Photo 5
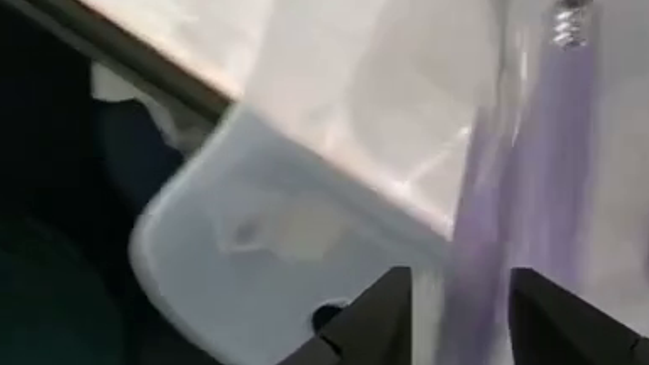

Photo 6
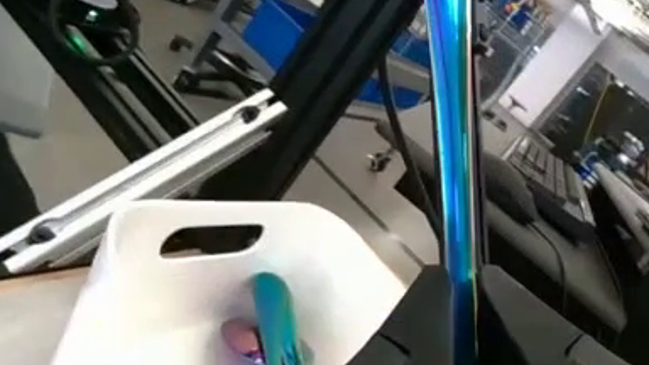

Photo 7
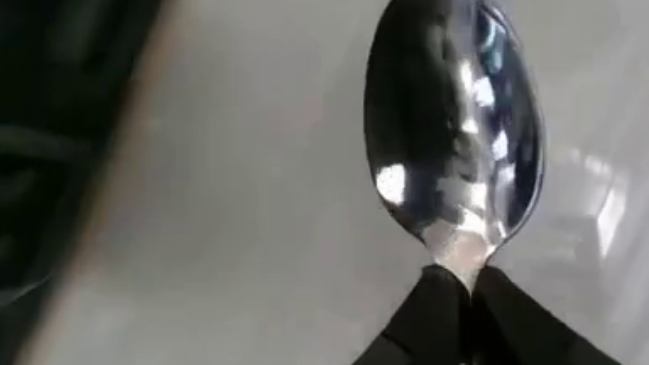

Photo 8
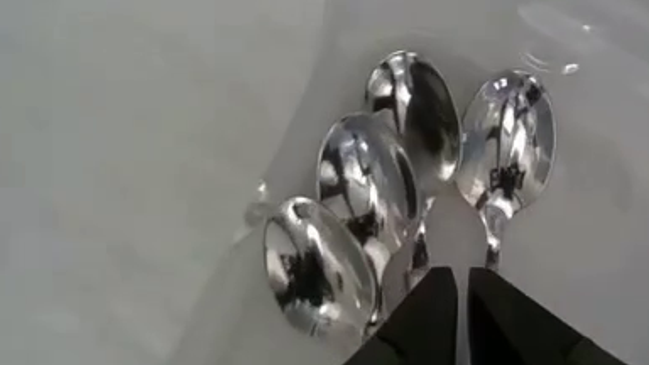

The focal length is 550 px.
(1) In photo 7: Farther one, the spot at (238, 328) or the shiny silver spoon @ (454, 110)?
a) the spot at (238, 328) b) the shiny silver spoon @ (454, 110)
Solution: a
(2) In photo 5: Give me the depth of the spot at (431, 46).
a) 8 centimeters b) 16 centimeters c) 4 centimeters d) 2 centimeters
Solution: b
